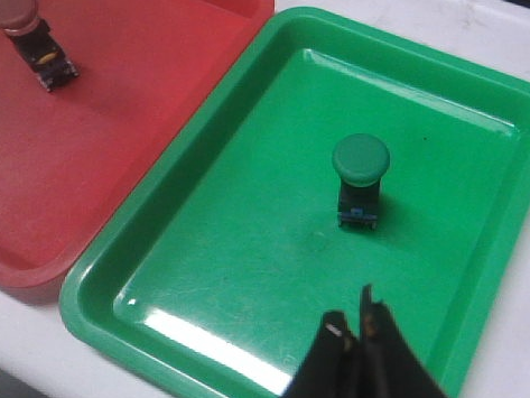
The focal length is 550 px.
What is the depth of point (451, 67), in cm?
46.0
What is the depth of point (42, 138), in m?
0.451
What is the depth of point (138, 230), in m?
0.393
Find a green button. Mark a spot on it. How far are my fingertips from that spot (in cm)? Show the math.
Where the fingertips would meet: pixel (361, 352), depth ≈ 11.7 cm
Green button: pixel (362, 157), depth ≈ 35.9 cm
Forward = object depth − fingertip depth = 35.9 − 11.7 = 24.2 cm
Right of the fingertips ≈ 0.7 cm
Down from the fingertips ≈ -6.0 cm
Straight-line distance = √(forward² + right² + down²) = √(24.2² + 0.7² + (-6.0)²) = 24.9 cm
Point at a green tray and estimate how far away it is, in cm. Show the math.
Location: (205, 287)
Edge pixels: (152, 169), (492, 297)
Apparent span = √((492 − 152)² + (297 − 169)²) = 363 px
True span ≈ 25.7 cm
Distance from the camera = focal length × true span ÷ apparent span = 550 × 25.7 ÷ 363 = 38.9 cm
